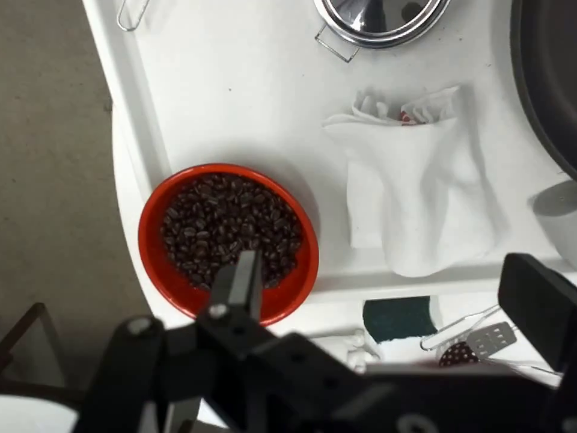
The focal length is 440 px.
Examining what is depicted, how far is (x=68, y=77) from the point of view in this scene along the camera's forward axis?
1.192 meters

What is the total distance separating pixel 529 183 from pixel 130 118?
1.175 feet

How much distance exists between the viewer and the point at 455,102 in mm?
363

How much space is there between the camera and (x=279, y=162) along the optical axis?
0.416 m

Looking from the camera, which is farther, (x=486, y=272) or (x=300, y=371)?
(x=486, y=272)

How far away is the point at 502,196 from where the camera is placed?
39.2cm

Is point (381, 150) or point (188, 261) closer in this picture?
point (381, 150)

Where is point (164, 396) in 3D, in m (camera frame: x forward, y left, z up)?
(0.105, 0.029, -0.043)

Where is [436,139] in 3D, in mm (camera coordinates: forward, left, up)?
(341, -115, 60)

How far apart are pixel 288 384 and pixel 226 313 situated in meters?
0.033

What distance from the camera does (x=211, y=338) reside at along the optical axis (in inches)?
4.20

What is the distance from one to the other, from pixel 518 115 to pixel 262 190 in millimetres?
225

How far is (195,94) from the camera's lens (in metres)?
0.403

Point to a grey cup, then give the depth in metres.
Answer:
(574, 225), 0.347 metres

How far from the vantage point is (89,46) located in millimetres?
1152

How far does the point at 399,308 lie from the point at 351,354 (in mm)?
77

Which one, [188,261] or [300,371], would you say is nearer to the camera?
[300,371]

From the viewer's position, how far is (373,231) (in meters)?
0.427
